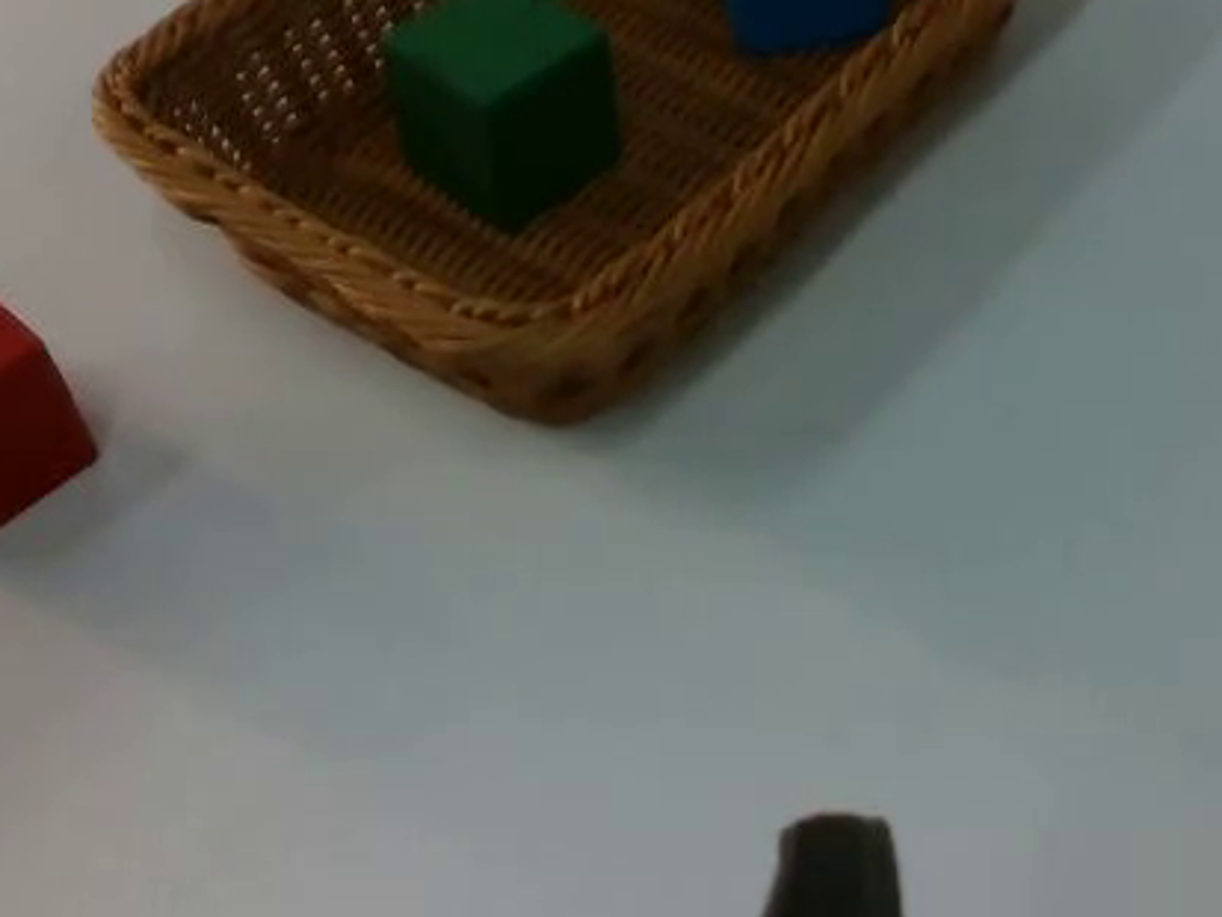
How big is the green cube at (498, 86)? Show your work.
Real span: about 7.0 cm
Edges: (438, 0), (574, 193)
Span in pixels = sqrt((574 - 438)^2 + (193 - 0)^2) = 236 px
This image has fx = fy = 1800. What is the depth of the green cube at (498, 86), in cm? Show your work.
Distance from the camera = focal length * real span / span in pixels = 1800 * 7.0 / 236 = 53.4 cm
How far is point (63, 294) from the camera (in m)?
0.563
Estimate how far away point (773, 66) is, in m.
0.601
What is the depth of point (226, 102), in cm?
55.6
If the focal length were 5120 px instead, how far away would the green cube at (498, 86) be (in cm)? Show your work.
Distance from the camera = focal length * real span / span in pixels = 5120 * 7.0 / 236 = 151.9 cm
